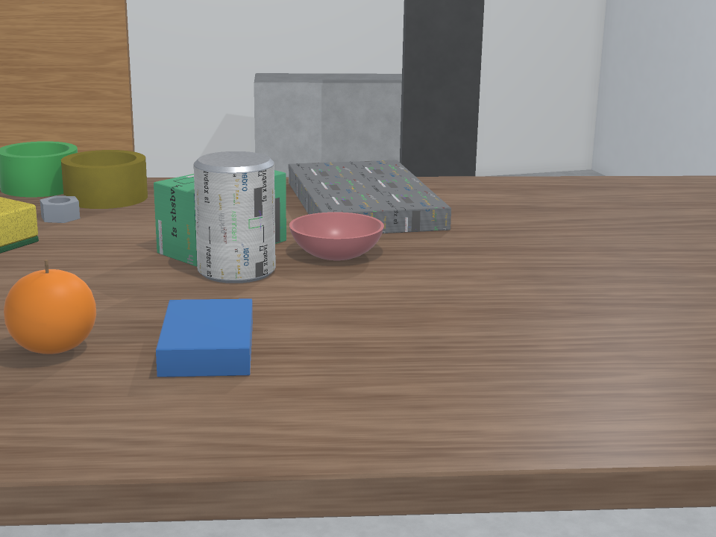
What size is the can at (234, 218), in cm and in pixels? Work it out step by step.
Real span ≈ 12.3 cm
Edges: (233, 151), (236, 282)
Span in pixels = √((236 − 233)² + (282 − 151)²) = 131 px
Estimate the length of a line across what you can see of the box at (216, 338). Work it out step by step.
Real span ≈ 6.9 cm
Edges: (159, 338), (251, 338)
Span in pixels = 251 − 159 = 92 px
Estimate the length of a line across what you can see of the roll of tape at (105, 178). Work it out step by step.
Real span ≈ 9.5 cm
Edges: (62, 181), (146, 177)
Span in pixels = √((146 − 62)² + (181 − 177)²) = 84 px
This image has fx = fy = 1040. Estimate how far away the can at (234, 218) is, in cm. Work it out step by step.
Distance = focal length × real span ÷ span in pixels = 1040 × 12.3 ÷ 131 = 97.6 cm
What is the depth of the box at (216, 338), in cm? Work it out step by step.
Distance = focal length × real span ÷ span in pixels = 1040 × 6.9 ÷ 92 = 78.0 cm
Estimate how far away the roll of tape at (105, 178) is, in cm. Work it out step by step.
Distance = focal length × real span ÷ span in pixels = 1040 × 9.5 ÷ 84 = 117.6 cm
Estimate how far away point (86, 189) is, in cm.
119.5
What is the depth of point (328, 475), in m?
0.638
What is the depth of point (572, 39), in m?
5.146
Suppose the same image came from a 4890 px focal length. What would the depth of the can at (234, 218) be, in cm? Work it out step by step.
Distance = focal length × real span ÷ span in pixels = 4890 × 12.3 ÷ 131 = 459.1 cm
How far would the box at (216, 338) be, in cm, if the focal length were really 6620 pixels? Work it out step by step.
Distance = focal length × real span ÷ span in pixels = 6620 × 6.9 ÷ 92 = 496.5 cm
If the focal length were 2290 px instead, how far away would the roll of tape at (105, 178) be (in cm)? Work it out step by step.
Distance = focal length × real span ÷ span in pixels = 2290 × 9.5 ÷ 84 = 259.0 cm
